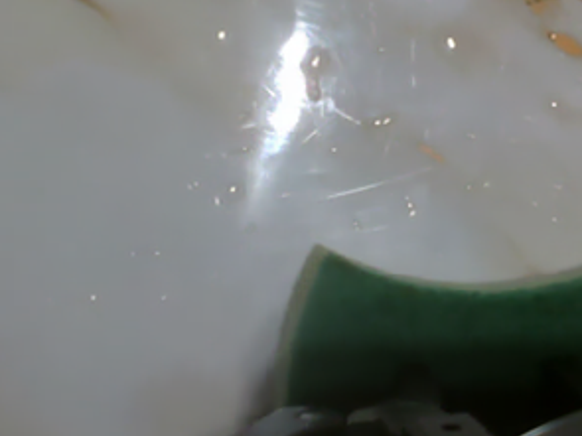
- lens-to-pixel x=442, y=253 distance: 23.4 cm
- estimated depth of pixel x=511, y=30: 23.4 cm
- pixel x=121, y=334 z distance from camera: 23.6 cm
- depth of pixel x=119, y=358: 23.6 cm
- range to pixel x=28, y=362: 23.7 cm
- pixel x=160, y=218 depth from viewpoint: 23.6 cm
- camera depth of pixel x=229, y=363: 23.5 cm
